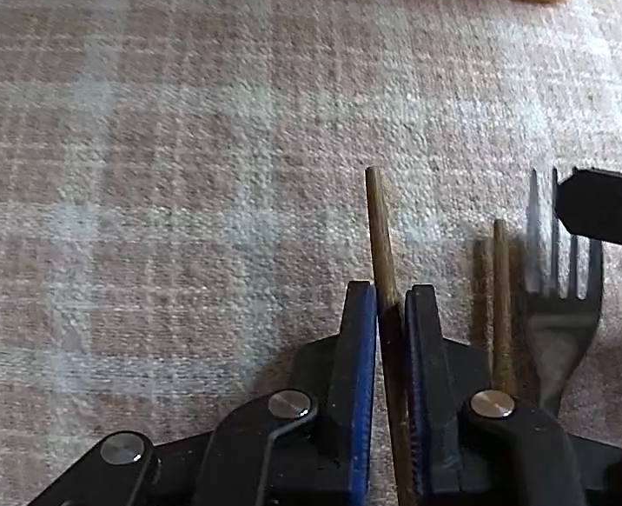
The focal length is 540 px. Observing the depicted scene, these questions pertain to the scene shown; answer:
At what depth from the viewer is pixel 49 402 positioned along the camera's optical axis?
12.0 centimetres

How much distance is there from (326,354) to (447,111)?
0.331 feet

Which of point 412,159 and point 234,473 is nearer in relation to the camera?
point 234,473

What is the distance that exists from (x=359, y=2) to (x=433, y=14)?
0.094 ft

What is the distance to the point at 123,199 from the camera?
0.139 meters

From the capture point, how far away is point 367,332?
104 mm

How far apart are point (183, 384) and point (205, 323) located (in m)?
0.017

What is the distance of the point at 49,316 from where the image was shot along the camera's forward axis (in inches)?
4.96

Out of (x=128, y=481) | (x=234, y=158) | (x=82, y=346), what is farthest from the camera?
(x=234, y=158)

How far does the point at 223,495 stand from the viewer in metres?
0.067

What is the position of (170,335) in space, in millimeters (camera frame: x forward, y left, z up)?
(131, 35, -21)

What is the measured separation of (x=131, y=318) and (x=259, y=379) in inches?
1.39

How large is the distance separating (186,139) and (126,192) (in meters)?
0.023

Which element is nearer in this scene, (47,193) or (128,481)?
(128,481)

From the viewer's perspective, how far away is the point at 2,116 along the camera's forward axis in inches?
5.41

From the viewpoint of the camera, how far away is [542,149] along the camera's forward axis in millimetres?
169

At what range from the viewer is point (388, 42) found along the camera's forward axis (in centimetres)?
17.0

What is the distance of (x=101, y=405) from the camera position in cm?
12.3

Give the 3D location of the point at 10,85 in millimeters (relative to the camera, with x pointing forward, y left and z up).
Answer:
(140, 94, 46)

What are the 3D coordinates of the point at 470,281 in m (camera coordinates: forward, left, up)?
(0.150, -0.045, -0.009)

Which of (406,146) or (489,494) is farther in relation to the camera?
(406,146)

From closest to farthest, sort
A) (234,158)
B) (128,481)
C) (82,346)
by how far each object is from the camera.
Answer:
(128,481), (82,346), (234,158)

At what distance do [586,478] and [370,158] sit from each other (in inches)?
4.35
